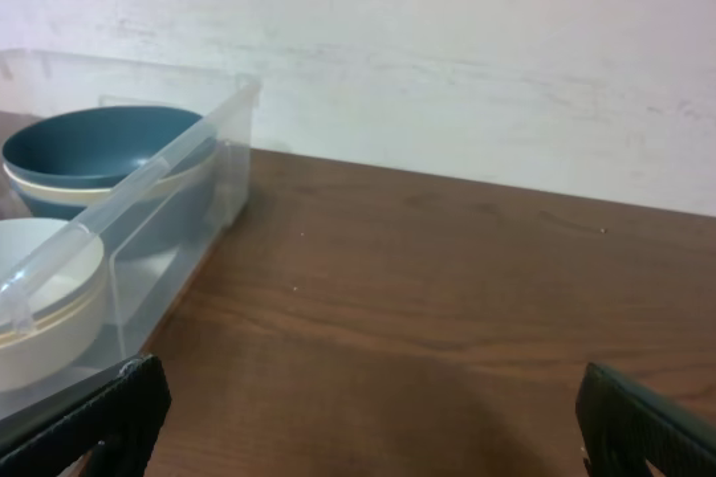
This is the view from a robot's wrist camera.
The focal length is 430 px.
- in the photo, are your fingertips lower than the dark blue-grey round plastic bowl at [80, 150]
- Yes
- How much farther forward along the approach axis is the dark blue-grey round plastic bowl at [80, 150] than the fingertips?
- Approximately 32.6 centimetres
